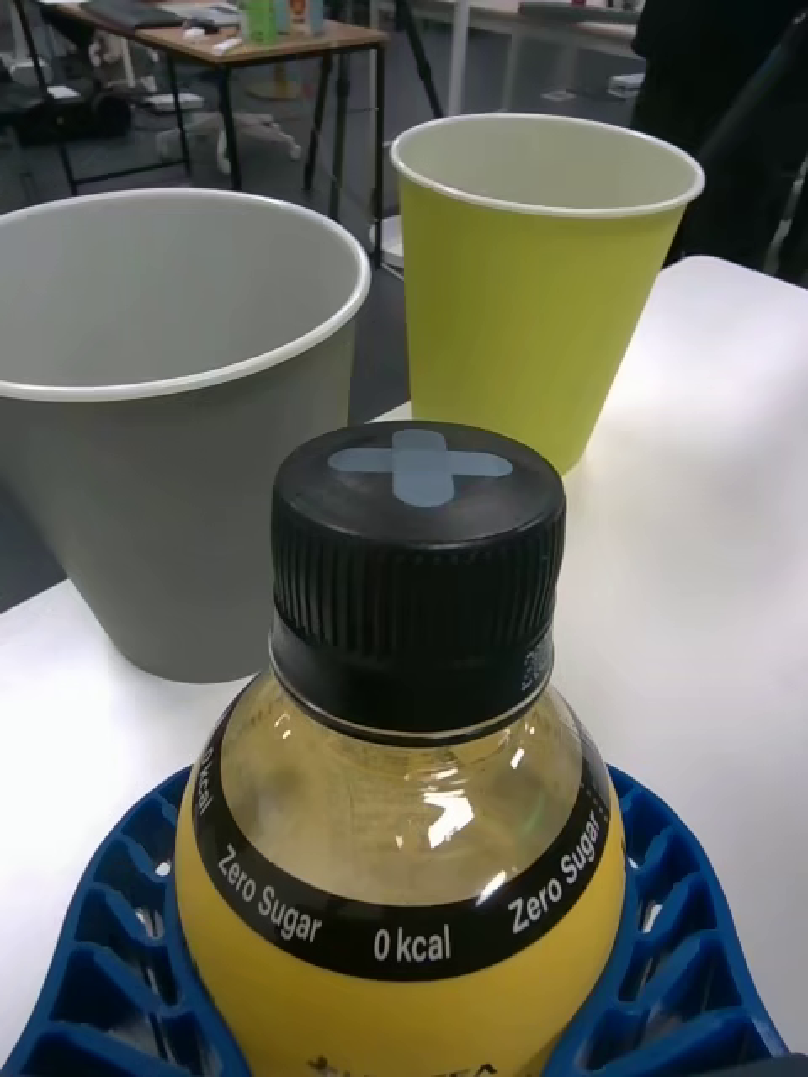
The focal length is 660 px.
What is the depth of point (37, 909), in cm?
32.1
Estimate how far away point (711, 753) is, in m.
0.39
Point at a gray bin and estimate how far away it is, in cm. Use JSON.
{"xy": [160, 423], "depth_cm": 24.7}
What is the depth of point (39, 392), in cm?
23.1
